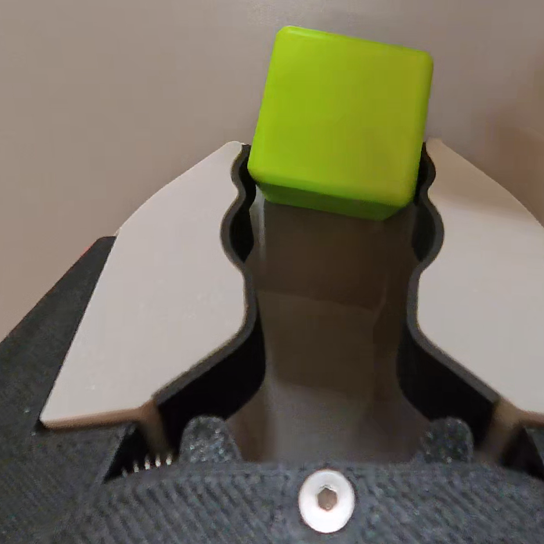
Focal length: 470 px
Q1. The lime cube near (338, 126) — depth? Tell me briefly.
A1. About 0.109 m.

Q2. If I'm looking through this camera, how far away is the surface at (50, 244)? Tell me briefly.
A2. Around 0.156 m.

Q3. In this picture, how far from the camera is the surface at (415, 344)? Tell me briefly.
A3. Approximately 0.072 m.

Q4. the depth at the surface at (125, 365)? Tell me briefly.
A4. The camera is 0.076 m from the surface at (125, 365).

